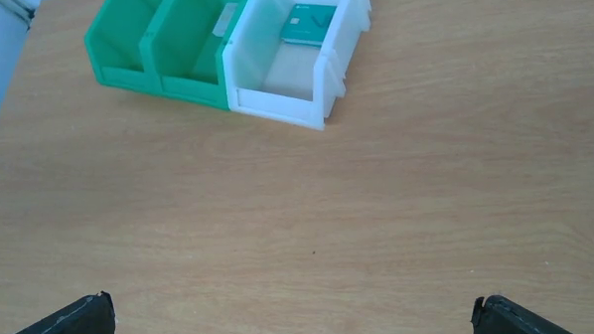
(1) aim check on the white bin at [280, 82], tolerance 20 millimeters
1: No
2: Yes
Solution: 1: No
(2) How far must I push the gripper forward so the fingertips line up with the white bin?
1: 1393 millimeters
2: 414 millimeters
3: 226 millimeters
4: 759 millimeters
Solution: 2: 414 millimeters
